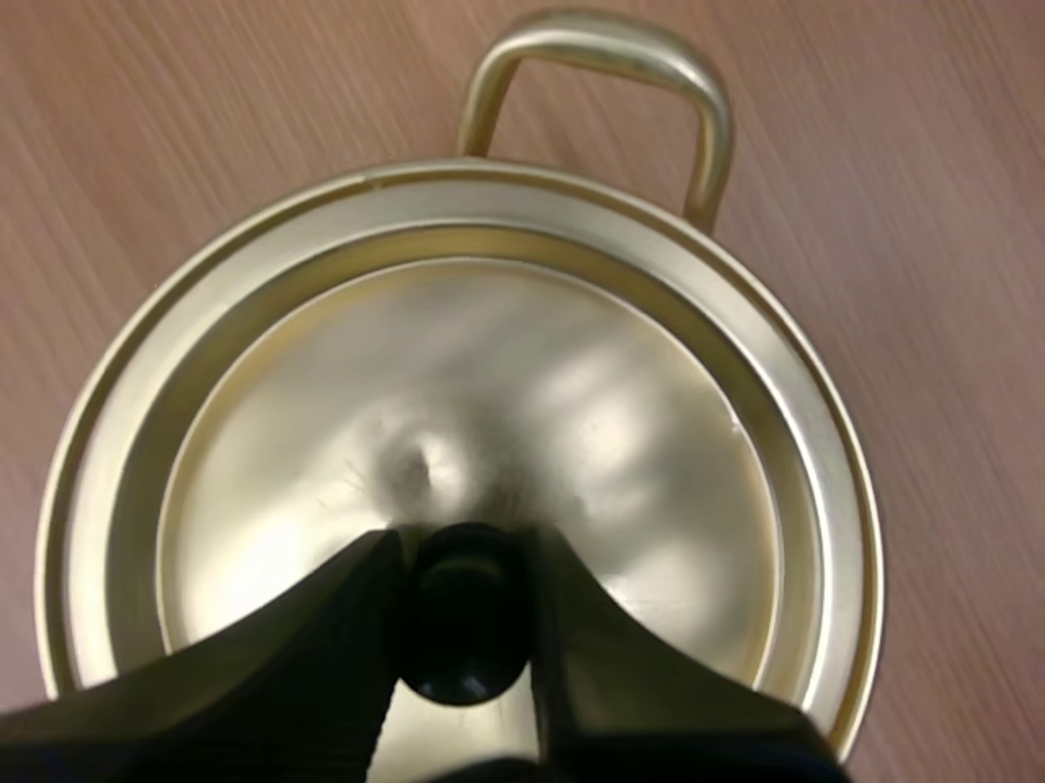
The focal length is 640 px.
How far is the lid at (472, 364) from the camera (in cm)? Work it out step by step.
Physical size ~ 15.0 cm
Opposite edges: (120, 337), (834, 392)
Apparent size = sqrt((834 - 120)**2 + (392 - 337)**2) = 716 px
Distance = focal length * physical size / apparent size = 640 * 15.0 / 716 = 13.4 cm
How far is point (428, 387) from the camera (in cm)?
14.0
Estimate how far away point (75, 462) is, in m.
0.135
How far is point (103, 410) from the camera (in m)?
0.135
